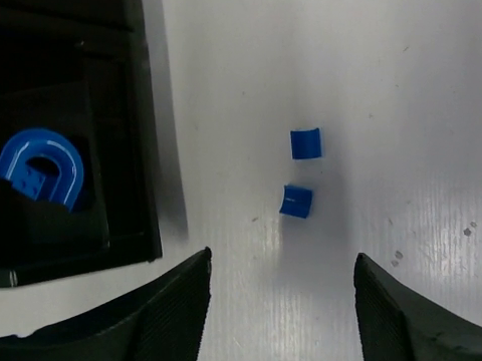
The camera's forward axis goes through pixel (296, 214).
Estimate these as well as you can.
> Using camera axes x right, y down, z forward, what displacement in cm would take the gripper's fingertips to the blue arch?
(-14.7, -5.8, 7.5)
